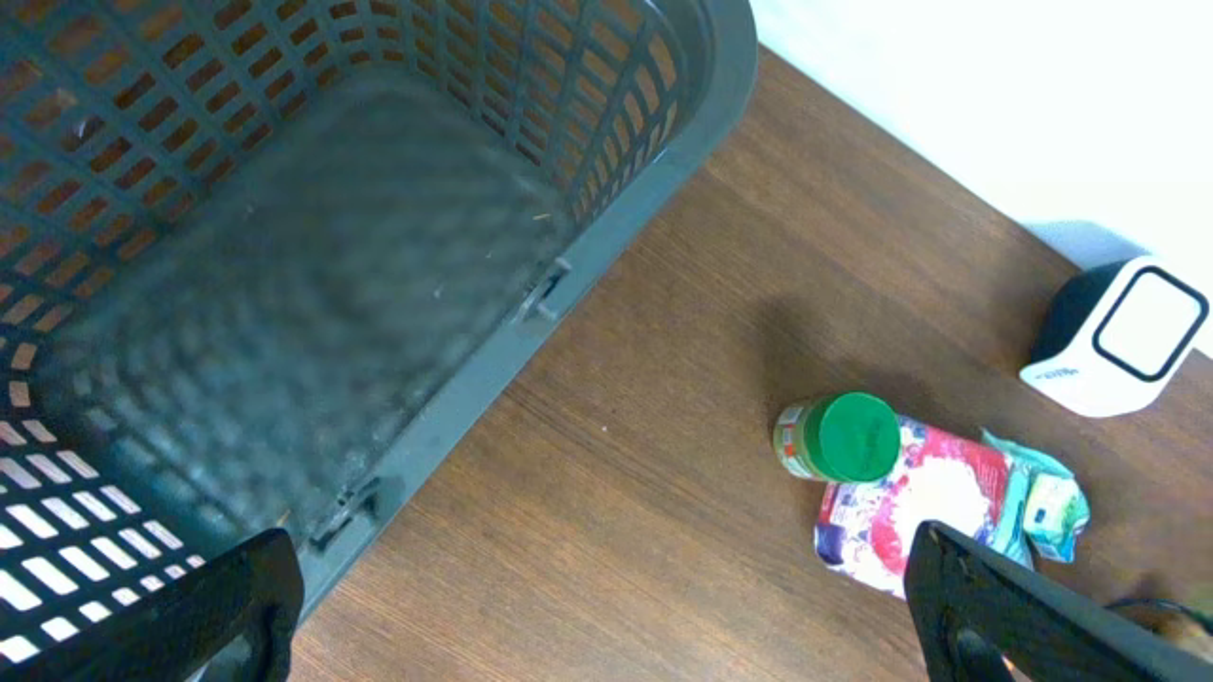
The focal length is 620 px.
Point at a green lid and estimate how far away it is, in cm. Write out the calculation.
Position in the image: (853, 444)
Opposite edges: (808, 437), (899, 437)
Apparent size = 899 - 808 = 91 px
True size ≈ 7.0 cm
Depth = focal length × true size / apparent size = 620 × 7.0 / 91 = 47.7 cm
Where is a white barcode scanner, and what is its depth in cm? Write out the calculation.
Position in the image: (1126, 315)
Opposite edges: (1070, 407), (1159, 264)
Apparent size = √((1159 - 1070)² + (407 - 264)²) = 168 px
True size ≈ 13.9 cm
Depth = focal length × true size / apparent size = 620 × 13.9 / 168 = 51.3 cm
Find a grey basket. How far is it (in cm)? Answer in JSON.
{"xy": [330, 188], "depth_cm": 46.8}
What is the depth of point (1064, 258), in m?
0.607
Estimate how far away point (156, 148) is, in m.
0.379
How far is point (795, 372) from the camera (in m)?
0.540
